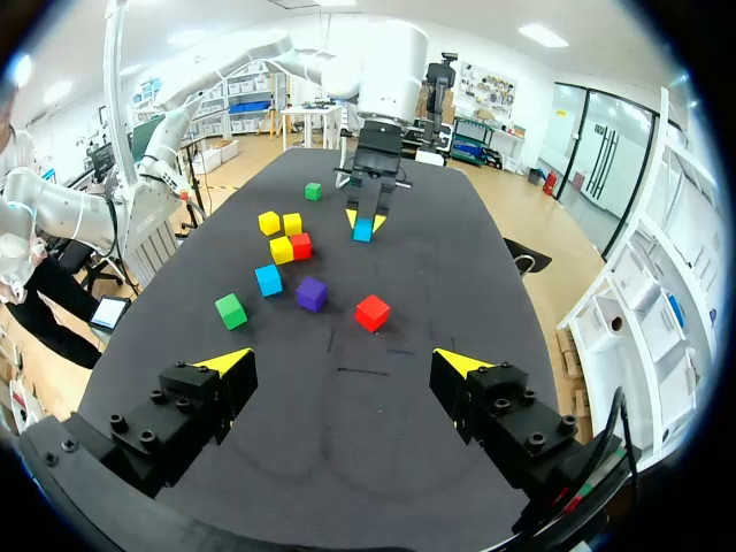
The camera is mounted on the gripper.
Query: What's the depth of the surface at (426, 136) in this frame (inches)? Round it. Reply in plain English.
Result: The camera is separated from the surface at (426, 136) by 94 in.
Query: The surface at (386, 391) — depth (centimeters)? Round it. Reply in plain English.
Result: The z-distance from the camera to the surface at (386, 391) is 24 cm.
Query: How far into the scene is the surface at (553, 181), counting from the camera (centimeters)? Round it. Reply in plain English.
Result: Seen from the camera, the surface at (553, 181) lies at a depth of 298 cm.
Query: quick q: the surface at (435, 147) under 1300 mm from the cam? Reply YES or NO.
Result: NO
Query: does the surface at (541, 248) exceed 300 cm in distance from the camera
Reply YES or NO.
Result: NO
